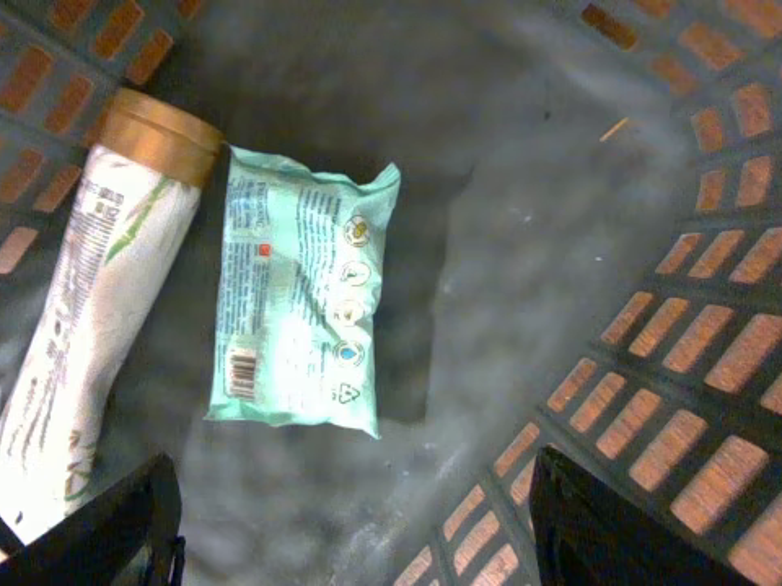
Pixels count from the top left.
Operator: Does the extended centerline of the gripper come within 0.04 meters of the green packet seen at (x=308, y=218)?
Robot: Yes
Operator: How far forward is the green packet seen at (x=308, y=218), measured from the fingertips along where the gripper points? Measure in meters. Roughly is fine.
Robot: About 0.13 meters
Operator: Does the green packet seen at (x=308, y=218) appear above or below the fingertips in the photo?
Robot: Above
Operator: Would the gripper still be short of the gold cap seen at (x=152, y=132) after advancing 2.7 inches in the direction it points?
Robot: Yes
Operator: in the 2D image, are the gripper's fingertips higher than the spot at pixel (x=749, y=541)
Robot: Yes
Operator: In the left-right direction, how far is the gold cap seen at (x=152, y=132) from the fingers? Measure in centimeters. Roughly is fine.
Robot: Left 8 centimeters
